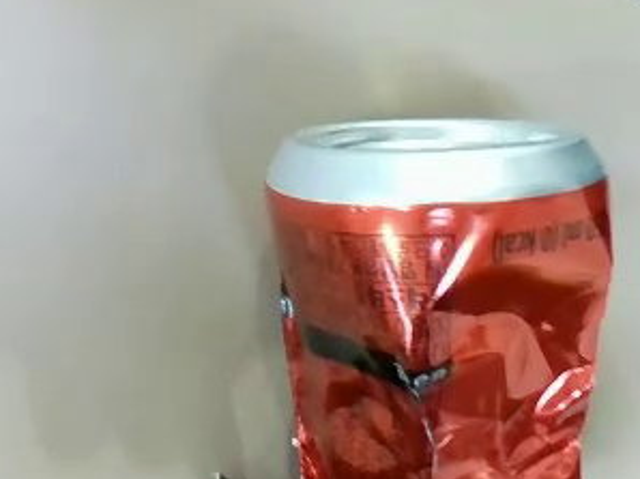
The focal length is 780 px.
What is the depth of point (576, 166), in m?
0.100
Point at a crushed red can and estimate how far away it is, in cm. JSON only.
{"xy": [439, 456], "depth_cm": 11.0}
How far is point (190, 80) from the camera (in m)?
0.127
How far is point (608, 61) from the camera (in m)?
0.148
